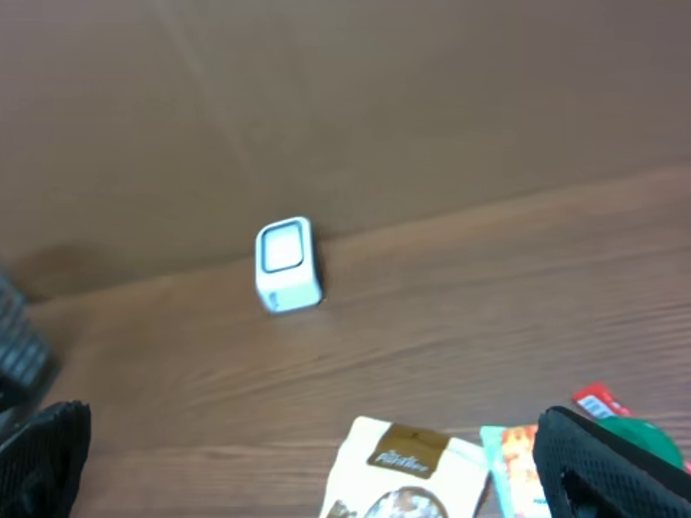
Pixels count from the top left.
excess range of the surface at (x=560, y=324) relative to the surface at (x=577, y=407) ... 7.5 centimeters
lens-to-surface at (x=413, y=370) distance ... 57.0 centimeters
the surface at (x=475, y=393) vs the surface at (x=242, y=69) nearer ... the surface at (x=475, y=393)
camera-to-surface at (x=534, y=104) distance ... 64.9 centimeters
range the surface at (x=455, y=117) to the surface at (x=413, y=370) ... 35.7 centimeters
